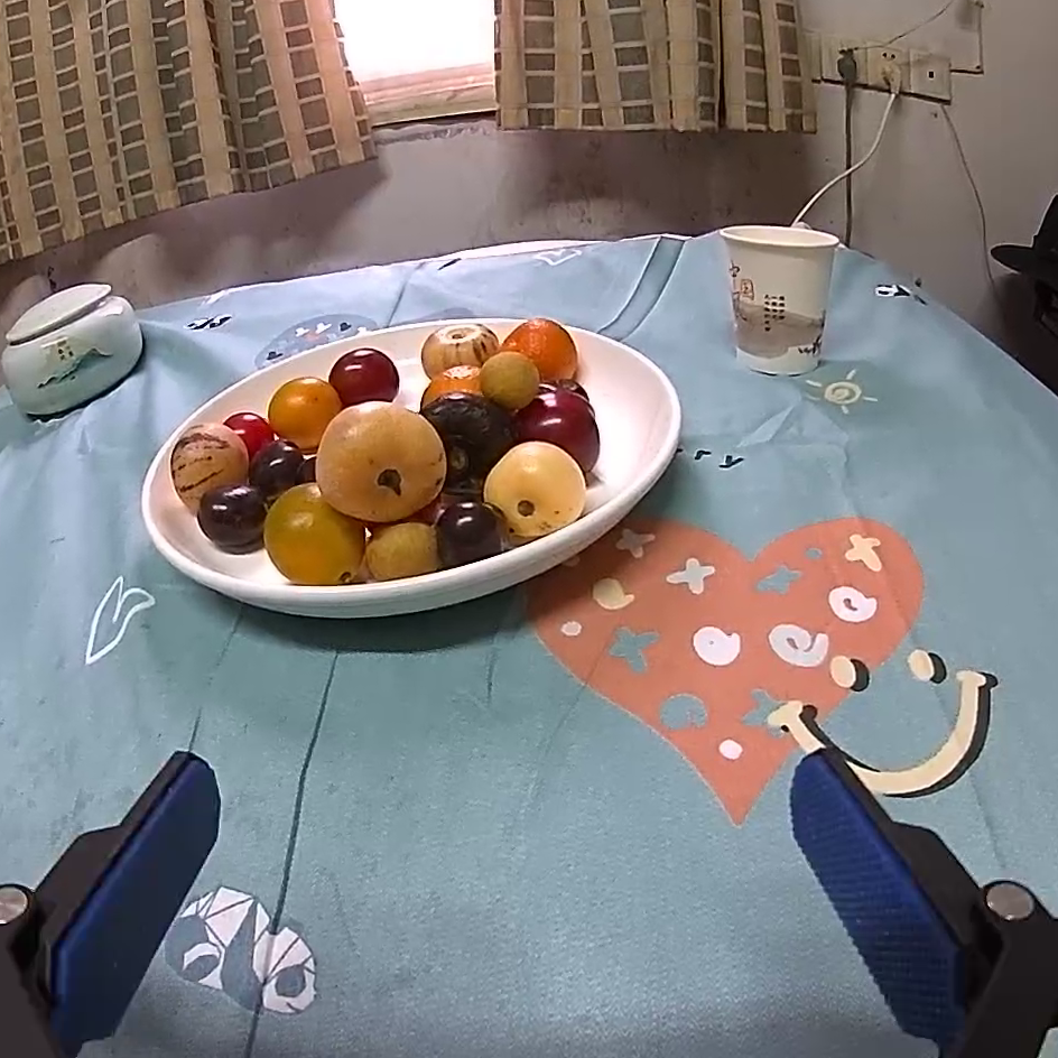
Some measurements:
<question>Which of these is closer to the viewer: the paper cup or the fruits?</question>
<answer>For the paper cup versus the fruits, closer to the camera is the fruits.</answer>
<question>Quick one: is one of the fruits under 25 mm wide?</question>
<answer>no</answer>
